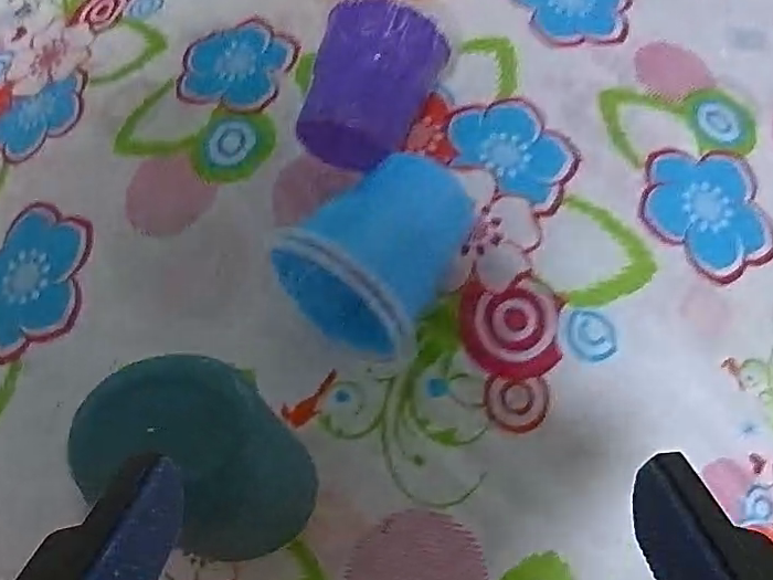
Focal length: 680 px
If the picture were mirrored vertically, on which side of the teal cup at pixel (193, 410) would the purple cup at pixel (378, 61) show up, right or left?
right
Does the purple cup at pixel (378, 61) fall short of being as far from the camera as the teal cup at pixel (193, 410)?
no
Would the purple cup at pixel (378, 61) need a longer hook than the teal cup at pixel (193, 410) to pull it in to the camera?
yes
If someone looked at this image through the back of the sheet, on which side of the teal cup at pixel (193, 410) would they see the purple cup at pixel (378, 61), left or right?
left
Scanning the photo from top to bottom, which of the purple cup at pixel (378, 61) or the teal cup at pixel (193, 410) would you reach first?
the purple cup
